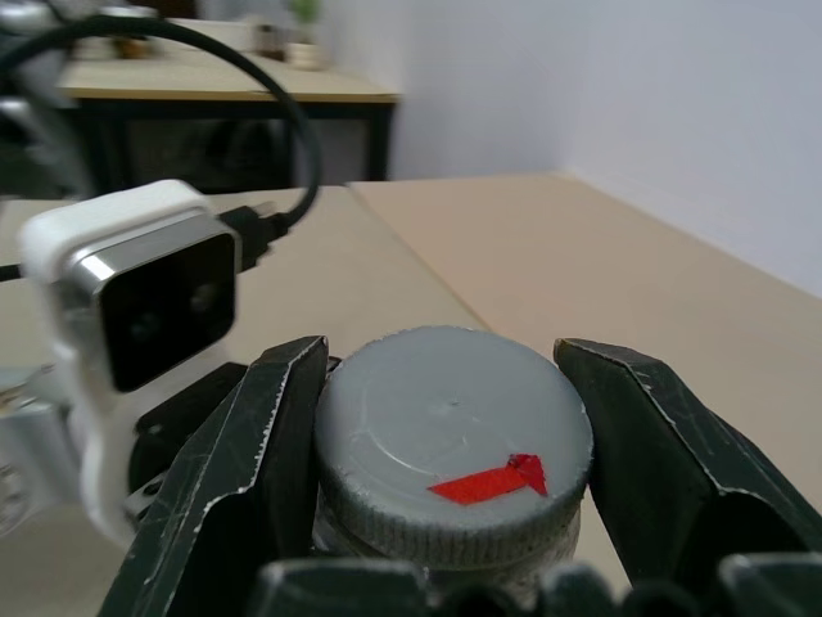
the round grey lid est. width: 4 cm
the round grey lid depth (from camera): 8 cm
